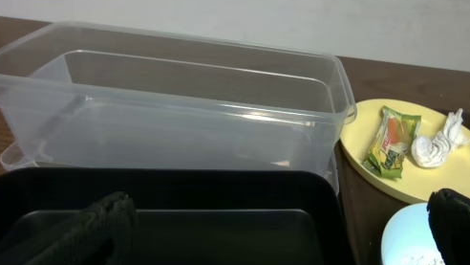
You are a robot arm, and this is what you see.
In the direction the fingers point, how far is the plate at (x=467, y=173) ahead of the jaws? 20.9 cm
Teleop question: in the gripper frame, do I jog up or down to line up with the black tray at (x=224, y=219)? down
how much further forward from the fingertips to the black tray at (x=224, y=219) 12.6 cm
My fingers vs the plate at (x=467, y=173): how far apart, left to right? 21.5 cm to the right
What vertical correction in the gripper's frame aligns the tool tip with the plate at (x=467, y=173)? 16.2 cm down
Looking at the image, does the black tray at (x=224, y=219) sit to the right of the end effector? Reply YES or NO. NO
